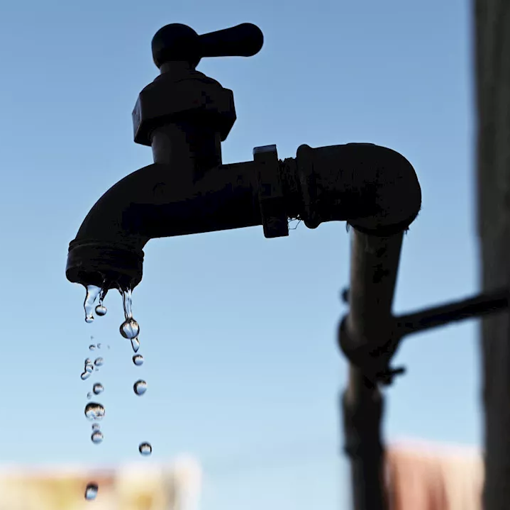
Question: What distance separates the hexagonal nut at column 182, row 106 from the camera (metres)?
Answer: 0.396 metres

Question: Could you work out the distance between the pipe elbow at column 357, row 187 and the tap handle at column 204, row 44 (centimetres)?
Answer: 7.4 centimetres

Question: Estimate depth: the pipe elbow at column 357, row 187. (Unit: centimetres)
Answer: 38.8 centimetres

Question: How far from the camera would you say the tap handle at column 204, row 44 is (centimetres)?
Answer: 41.1 centimetres

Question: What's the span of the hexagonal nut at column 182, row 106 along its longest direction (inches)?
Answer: 1.3 inches

